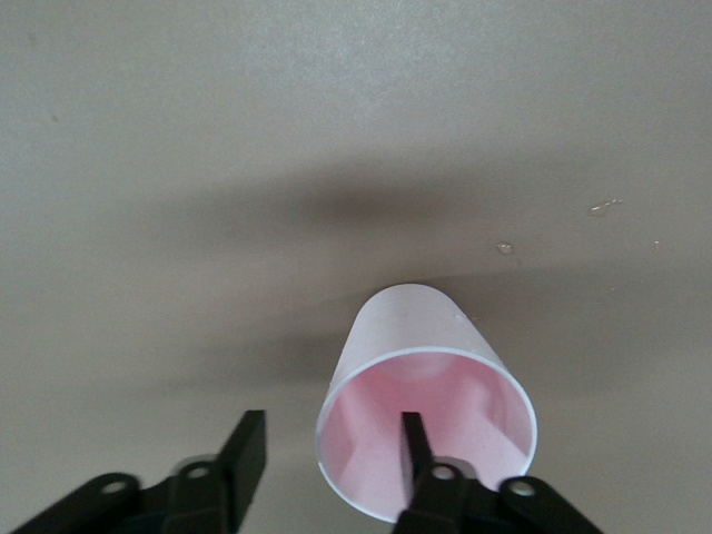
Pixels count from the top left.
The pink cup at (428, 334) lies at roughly 14.5 centimeters from the camera.
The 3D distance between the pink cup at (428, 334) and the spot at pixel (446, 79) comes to 11.1 centimeters.
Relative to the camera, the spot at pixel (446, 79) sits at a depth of 18.3 centimeters.
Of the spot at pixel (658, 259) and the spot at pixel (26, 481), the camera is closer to the spot at pixel (658, 259).
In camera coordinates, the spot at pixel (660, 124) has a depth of 18.7 centimeters.
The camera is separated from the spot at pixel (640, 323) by 22.0 centimeters.
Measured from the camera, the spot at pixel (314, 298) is 21.9 centimeters away.
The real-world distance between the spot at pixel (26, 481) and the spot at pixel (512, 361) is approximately 30.1 centimeters.
